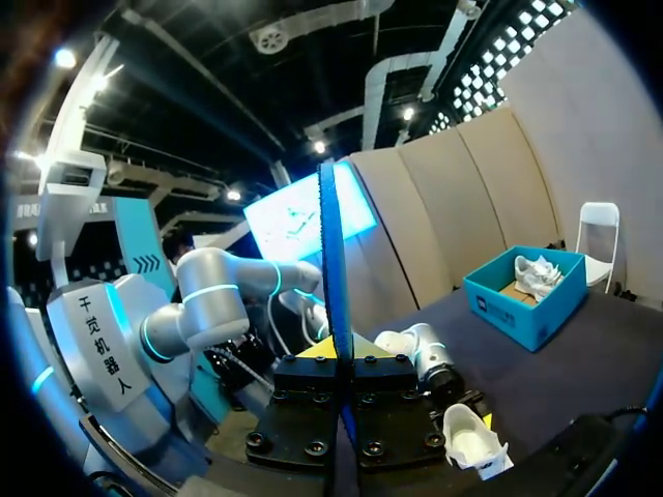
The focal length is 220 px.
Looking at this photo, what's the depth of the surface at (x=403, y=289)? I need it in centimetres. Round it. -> 200 centimetres
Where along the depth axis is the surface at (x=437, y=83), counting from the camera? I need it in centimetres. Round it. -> 401 centimetres
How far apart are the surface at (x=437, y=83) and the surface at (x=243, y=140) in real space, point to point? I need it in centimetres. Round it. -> 502 centimetres
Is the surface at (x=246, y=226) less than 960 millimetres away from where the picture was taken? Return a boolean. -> false
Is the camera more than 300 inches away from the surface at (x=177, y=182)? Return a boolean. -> false
